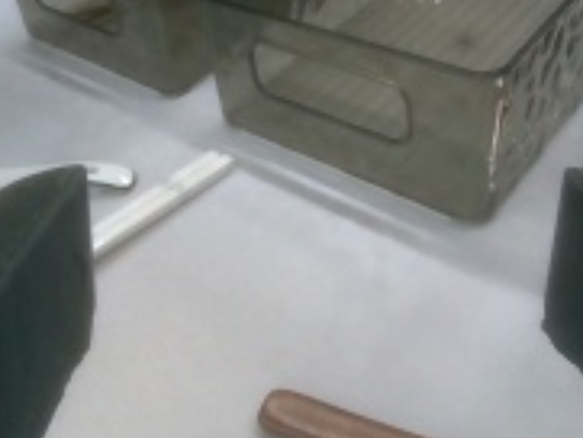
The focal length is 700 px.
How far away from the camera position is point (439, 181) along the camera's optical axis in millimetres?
293

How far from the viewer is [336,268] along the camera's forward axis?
0.291 m

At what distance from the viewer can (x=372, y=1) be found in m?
0.441

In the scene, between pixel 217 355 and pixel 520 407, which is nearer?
pixel 520 407

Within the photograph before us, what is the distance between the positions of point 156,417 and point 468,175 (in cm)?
15.0

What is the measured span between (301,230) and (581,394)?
0.126 meters

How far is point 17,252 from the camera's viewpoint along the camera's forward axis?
0.070 meters

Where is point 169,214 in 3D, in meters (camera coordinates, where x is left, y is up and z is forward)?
(0.057, 0.003, 0.326)

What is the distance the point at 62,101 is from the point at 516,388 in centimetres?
29.2

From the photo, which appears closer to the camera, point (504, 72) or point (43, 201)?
point (43, 201)

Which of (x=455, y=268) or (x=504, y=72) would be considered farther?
(x=455, y=268)

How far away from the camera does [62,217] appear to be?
0.081 meters

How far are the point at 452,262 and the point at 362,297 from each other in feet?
0.131

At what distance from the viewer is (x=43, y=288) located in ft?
0.248

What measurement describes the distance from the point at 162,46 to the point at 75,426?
0.205 metres

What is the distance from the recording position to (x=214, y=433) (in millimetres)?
245

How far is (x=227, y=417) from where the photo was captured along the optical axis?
248 mm

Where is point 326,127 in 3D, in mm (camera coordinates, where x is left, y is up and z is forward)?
(-16, 42, 315)

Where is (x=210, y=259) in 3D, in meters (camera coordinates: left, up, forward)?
(0.035, -0.017, 0.302)

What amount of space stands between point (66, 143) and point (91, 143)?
0.049 feet

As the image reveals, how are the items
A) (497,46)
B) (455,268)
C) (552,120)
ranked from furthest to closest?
(497,46) → (552,120) → (455,268)

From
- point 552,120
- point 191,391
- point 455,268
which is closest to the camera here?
point 191,391

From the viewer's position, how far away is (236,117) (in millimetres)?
358
